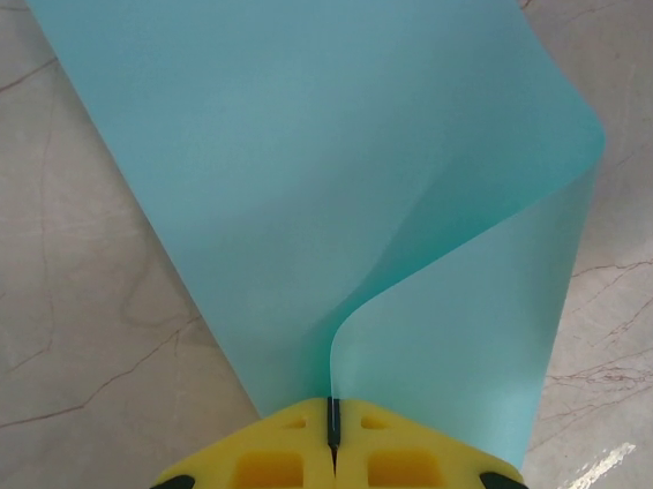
Query: What's the camera depth reading for the pale marbled bench at column 74, row 356? No need to be exact.
Result: 0.08 metres.
Query: What's the camera depth reading for the surface at column 241, row 475? No need to be exact.
Result: 0.07 metres.
Query: What's the camera depth reading for the surface at column 479, row 171? No need to be exact.
Result: 0.11 metres.
Query: What's the camera depth reading for the surface at column 397, row 178? No need to be exact.
Result: 0.10 metres.
Query: What's the camera depth reading for the surface at column 22, row 123? No need to be exact.
Result: 0.08 metres.
Query: What's the camera depth reading for the surface at column 538, row 445? No need to be exact.
Result: 0.11 metres.
